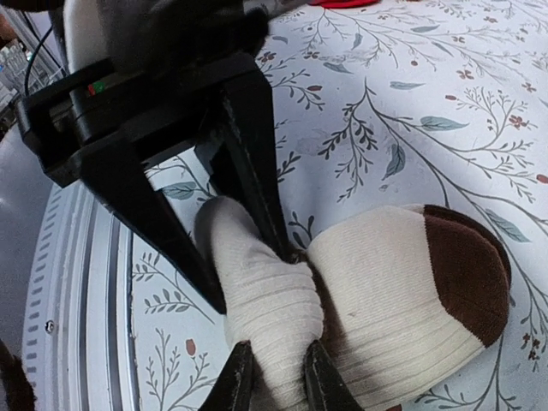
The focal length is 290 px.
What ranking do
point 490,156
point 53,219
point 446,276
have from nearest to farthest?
point 446,276
point 490,156
point 53,219

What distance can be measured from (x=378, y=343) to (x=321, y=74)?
197 mm

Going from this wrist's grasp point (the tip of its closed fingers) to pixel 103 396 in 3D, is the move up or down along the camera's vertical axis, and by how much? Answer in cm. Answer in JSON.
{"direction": "down", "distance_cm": 5.8}

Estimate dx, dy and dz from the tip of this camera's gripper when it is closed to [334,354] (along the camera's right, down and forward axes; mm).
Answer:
(21, 4, 5)

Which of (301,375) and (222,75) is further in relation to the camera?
(222,75)

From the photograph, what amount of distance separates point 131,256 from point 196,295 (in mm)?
61

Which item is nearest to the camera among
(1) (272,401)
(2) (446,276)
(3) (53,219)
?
(1) (272,401)

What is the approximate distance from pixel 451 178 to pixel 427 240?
5.0 cm

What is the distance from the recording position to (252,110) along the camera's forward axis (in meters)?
0.105

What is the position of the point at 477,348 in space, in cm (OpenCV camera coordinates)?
(7.5, 5.4, 8.1)

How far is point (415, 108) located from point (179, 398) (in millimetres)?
215

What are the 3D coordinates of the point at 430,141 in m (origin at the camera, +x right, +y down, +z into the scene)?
(0.090, -0.036, 0.152)

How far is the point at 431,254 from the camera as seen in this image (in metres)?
0.104

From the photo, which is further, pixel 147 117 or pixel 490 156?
pixel 490 156

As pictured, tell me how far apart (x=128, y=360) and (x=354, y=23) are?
1.118ft

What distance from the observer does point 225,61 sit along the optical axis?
10.1 centimetres

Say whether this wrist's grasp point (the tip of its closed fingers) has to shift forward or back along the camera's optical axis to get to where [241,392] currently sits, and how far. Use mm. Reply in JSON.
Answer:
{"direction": "back", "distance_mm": 27}

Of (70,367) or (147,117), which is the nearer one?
(147,117)

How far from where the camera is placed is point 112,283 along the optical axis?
0.163 meters

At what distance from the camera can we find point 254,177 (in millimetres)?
110

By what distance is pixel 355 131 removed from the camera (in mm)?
172

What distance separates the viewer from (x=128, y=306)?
0.151 meters

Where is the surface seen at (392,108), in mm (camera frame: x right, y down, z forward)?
(77, -62, 175)

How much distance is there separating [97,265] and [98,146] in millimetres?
136

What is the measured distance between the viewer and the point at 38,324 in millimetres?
160

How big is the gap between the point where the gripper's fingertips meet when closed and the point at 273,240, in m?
0.045

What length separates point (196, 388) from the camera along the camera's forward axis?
11.5cm
